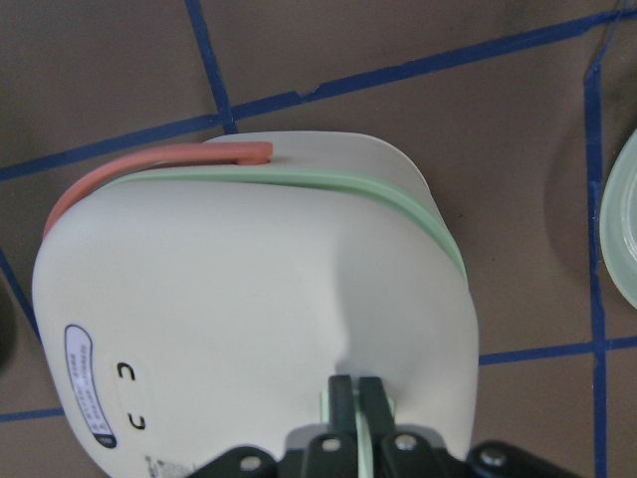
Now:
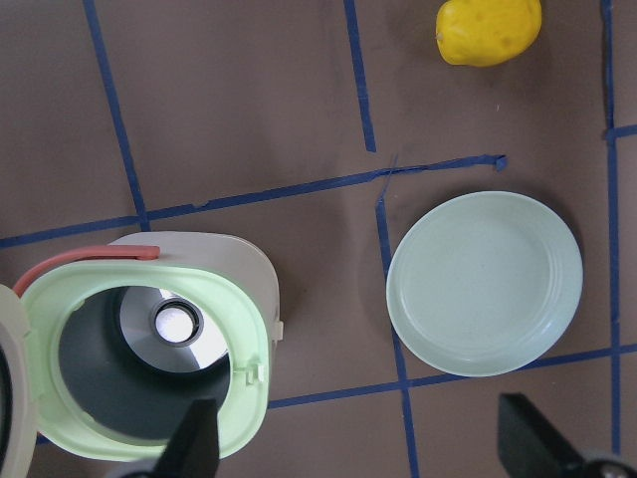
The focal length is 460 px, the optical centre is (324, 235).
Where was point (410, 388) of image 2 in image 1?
[608, 351]
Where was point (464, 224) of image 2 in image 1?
out of view
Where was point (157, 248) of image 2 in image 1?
[269, 145]
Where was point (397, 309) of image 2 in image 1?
[611, 239]
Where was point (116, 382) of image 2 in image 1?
hidden
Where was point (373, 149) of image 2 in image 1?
out of view
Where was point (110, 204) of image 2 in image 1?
[182, 99]
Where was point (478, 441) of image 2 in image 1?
out of view
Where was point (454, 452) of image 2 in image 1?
out of view
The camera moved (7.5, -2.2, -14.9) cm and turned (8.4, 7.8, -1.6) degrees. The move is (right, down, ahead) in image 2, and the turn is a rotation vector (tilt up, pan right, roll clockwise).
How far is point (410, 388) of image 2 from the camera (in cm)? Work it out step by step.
Same point in image 1: (608, 351)
Lens distortion: small
Corrected for the turn = (608, 351) rotated by (-8.4, -7.8, 1.6) degrees = (535, 422)
Disparity in x = 535 - 410 = 125 px
Pixels from centre = 535 - 324 = 211 px
Depth = (focal length * move right - pixels from centre * move ahead) / disparity = (460 * 7.5 - 211 * (-14.9)) / 125 = (3450 - (-3143.9)) / 125 = 6593.9 / 125 = 52.8 cm
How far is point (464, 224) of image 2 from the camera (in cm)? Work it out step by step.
Same point in image 1: out of view, so can't triangulate
Depth: about 47.1 cm
